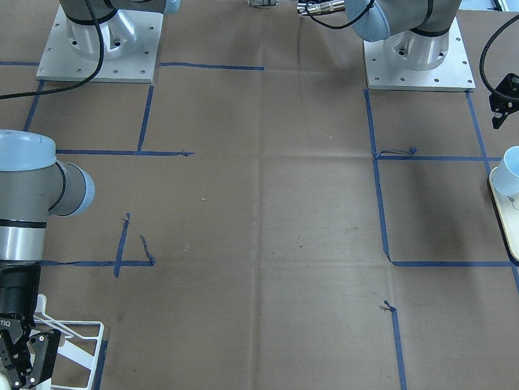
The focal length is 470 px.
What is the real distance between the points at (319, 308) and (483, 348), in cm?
28.6
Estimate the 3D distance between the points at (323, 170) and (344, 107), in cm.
17.7
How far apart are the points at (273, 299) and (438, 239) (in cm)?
33.7
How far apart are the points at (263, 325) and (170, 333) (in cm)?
15.6
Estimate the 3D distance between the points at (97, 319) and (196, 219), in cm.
24.2
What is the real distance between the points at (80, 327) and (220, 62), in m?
0.645
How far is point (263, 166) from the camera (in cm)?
95.4
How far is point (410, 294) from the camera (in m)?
0.835
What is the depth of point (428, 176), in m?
0.966
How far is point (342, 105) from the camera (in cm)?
104.8
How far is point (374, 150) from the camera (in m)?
0.993
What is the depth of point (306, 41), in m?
1.135
